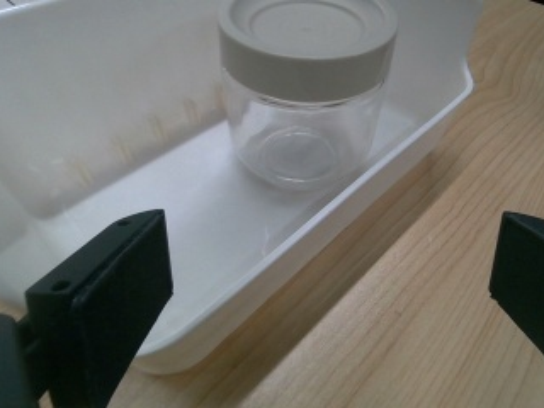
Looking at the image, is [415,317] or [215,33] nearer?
[415,317]

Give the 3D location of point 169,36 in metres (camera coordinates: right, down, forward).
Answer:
(-0.056, -0.091, 0.205)

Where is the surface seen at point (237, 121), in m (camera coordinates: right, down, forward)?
(-0.016, -0.040, 0.181)

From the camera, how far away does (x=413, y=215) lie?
0.20 m

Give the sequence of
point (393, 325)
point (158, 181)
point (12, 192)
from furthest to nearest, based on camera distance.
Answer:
1. point (158, 181)
2. point (12, 192)
3. point (393, 325)

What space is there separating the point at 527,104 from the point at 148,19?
0.27 metres

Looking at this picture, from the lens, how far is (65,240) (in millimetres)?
197

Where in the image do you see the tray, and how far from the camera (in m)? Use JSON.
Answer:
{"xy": [50, 111], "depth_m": 0.184}

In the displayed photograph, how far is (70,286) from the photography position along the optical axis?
0.06m

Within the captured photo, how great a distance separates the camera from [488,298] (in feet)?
0.56

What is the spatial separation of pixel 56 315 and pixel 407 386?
0.14 metres

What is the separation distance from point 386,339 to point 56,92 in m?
0.19

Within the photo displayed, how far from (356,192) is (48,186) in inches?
6.23

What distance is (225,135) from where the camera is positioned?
24.3 cm

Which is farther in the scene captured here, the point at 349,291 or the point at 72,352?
the point at 349,291

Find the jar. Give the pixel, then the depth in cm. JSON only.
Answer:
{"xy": [306, 94], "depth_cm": 14.4}

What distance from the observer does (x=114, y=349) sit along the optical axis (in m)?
0.07

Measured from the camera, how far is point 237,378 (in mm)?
154

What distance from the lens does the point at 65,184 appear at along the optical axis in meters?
0.20
